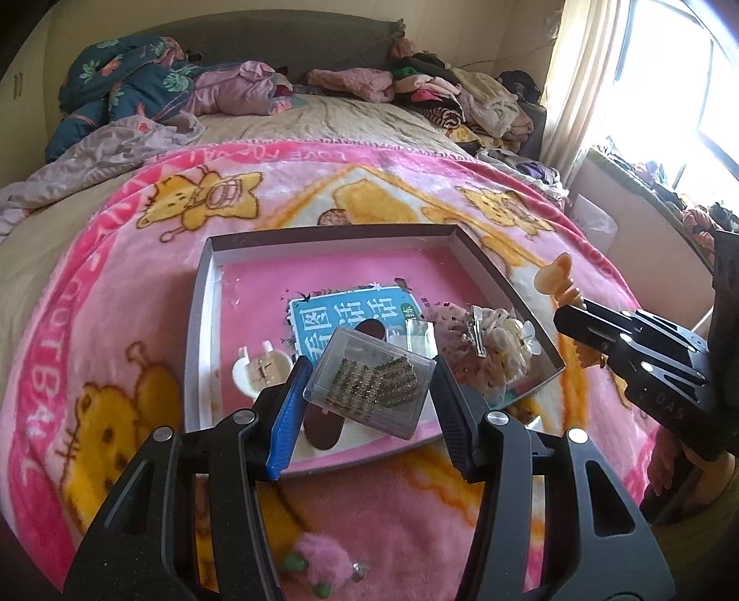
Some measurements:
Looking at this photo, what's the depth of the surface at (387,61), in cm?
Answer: 141.7cm
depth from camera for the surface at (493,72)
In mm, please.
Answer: 1607mm
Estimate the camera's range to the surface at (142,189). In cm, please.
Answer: 33.9cm
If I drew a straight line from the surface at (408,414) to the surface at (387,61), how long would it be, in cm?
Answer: 206.6cm
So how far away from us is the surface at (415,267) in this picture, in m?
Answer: 0.333m
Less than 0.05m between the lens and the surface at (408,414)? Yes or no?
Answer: no
